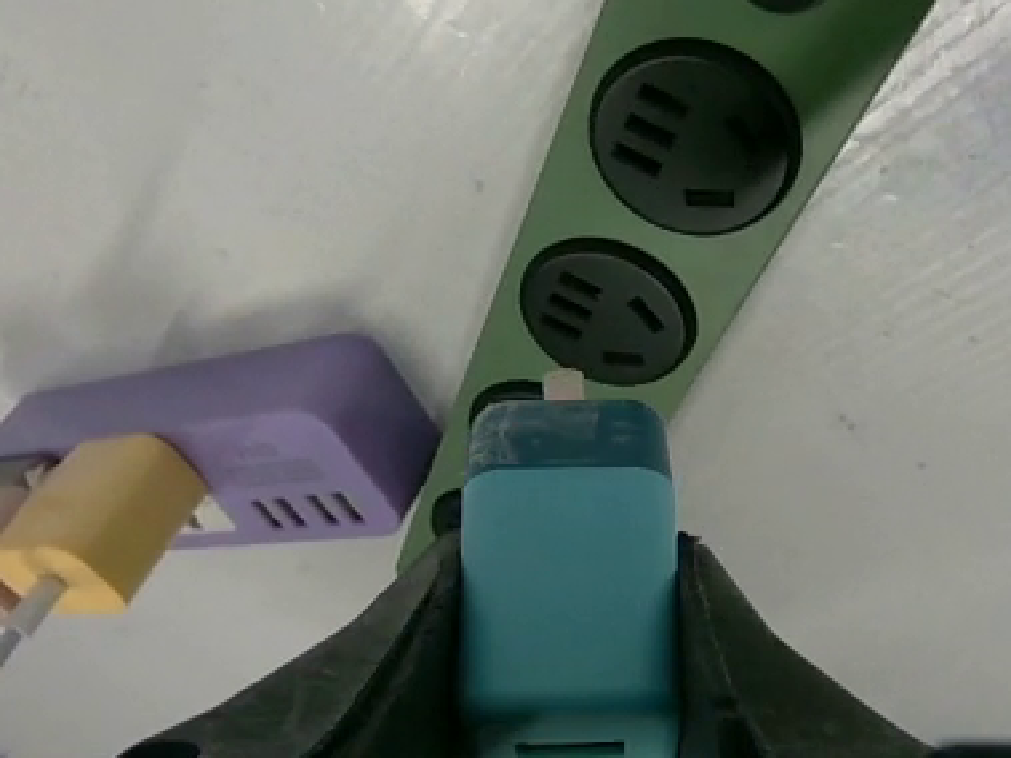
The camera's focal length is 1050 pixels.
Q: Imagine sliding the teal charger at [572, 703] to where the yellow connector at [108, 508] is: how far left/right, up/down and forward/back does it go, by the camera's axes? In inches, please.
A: left: 5.1; up: 0.1; forward: 7.3
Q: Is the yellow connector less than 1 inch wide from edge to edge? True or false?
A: False.
